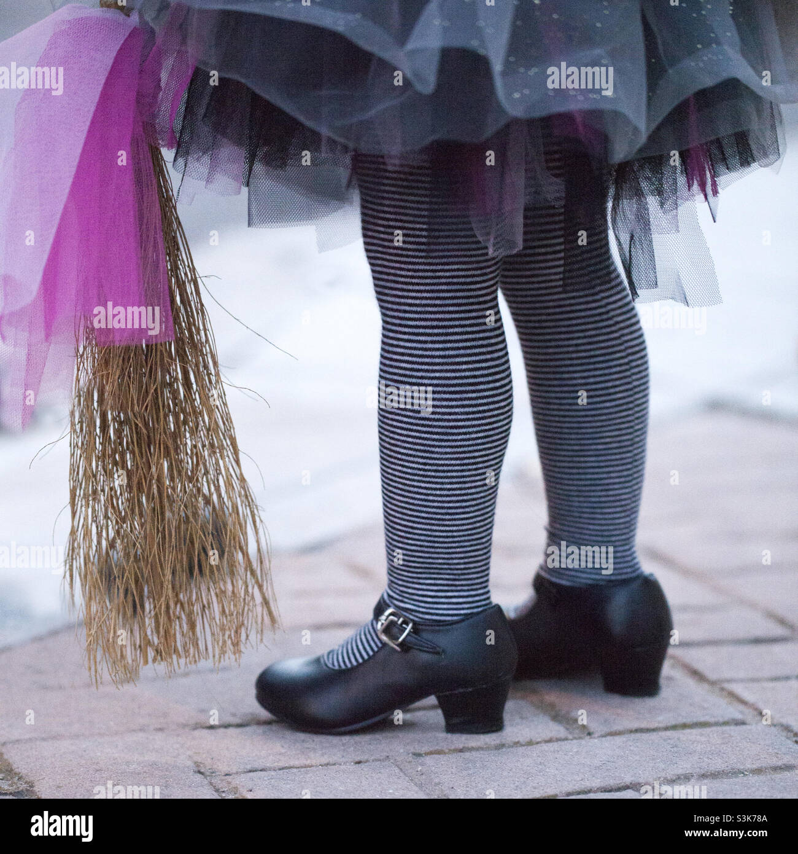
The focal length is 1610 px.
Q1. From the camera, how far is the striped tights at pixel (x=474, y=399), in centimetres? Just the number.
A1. 115.7

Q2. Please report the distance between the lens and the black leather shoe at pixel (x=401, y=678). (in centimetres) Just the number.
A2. 119.0

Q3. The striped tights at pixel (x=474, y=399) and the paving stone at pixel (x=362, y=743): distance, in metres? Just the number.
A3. 0.270

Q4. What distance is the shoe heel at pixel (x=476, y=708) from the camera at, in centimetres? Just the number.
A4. 119.9

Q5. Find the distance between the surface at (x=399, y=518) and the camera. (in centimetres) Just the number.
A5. 118.5

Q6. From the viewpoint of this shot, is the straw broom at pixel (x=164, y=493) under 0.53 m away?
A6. no

